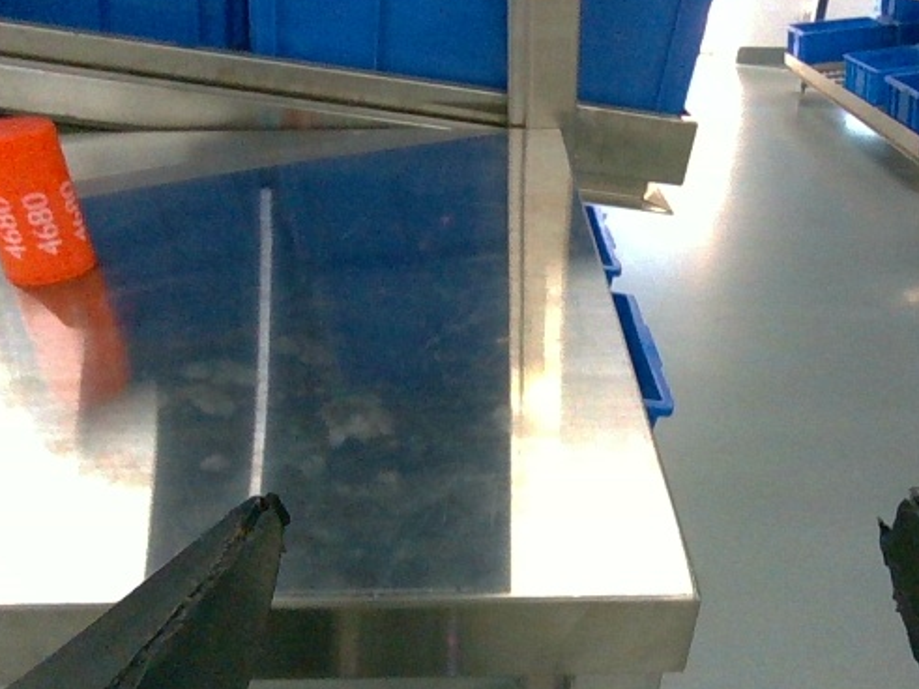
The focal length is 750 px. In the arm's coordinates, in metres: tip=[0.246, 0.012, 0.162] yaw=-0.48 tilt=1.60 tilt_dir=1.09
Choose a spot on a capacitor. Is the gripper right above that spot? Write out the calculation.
Capacitor: pixel (25, 199)
Spot straight below the gripper: below the picture
Offset right in the picture ≈ -0.274 m
Offset up in the picture ≈ 0.310 m
Picture right, in the arm's axes = (cos(yaw), sin(yaw)) = (cos(-0.48), sin(-0.48)) = (0.887, -0.462)
Picture up, in the arm's axes = (-sin(yaw), cos(yaw)) = (0.462, 0.887)
Move = offset right × picture right + offset up × picture up = -0.274 × (0.887, -0.462) + 0.310 × (0.462, 0.887) = (-0.100, 0.402) m
Target = tip + move = (0.246, 0.012) + (-0.100, 0.402) = (0.146, 0.414) m
Distance to move = √((-0.100)² + 0.402²) = 0.414 m
Lined up (within 0.02 m)? 0.414 ≥ 0.02, so no
